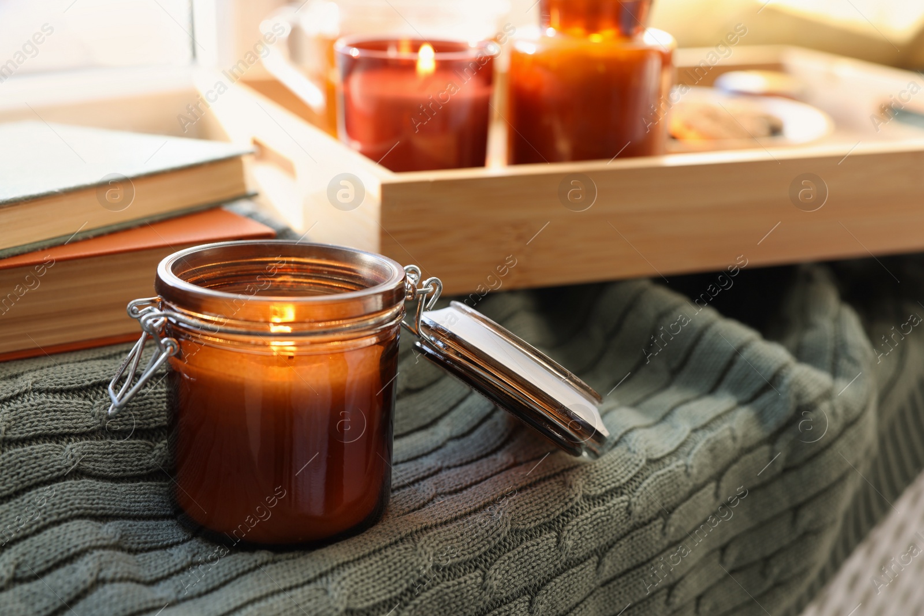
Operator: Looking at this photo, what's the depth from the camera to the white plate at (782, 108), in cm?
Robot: 80.6 cm.
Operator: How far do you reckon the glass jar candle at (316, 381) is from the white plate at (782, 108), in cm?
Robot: 49.2 cm.
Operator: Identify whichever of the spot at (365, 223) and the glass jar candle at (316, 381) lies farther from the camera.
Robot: The spot at (365, 223).
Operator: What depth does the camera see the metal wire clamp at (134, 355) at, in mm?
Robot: 450 mm.
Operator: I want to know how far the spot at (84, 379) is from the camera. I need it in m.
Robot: 0.473 m.
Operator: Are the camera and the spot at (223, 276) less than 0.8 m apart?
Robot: Yep.
